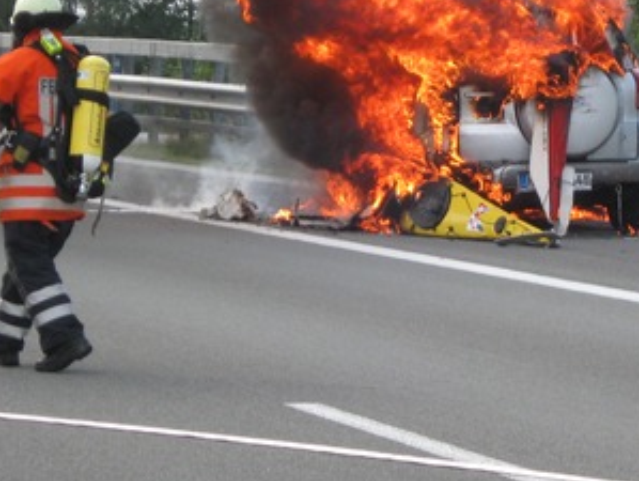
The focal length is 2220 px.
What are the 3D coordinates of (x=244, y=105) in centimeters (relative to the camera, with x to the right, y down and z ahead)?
(-81, -146, 2410)

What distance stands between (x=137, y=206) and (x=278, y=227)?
6.99 feet

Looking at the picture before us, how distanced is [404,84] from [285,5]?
1.87 m

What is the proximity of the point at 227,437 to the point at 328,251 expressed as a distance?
6817 millimetres

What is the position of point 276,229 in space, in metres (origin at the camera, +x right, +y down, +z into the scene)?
(-0.32, -0.08, 16.52)

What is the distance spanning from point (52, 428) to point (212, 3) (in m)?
11.4

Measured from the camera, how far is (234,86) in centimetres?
2444

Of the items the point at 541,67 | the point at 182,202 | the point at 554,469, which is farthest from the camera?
the point at 182,202

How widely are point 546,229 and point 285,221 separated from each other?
2.13 m

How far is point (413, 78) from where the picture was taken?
16715 millimetres

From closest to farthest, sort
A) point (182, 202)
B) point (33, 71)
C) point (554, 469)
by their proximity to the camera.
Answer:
point (554, 469)
point (33, 71)
point (182, 202)

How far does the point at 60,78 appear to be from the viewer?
9.75 m

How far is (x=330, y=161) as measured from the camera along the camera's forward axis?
17081 millimetres

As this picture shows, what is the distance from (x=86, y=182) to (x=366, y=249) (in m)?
5.63

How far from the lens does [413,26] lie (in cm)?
1679

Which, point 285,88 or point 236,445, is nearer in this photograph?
point 236,445

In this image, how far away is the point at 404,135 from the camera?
16.3 meters

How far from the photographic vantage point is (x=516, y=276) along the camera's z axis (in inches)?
537

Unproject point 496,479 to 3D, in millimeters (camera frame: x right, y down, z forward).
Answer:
(604, 814, 7562)

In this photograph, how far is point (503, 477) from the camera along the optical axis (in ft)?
24.9

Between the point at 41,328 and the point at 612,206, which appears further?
the point at 612,206

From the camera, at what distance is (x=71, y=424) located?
8530 mm
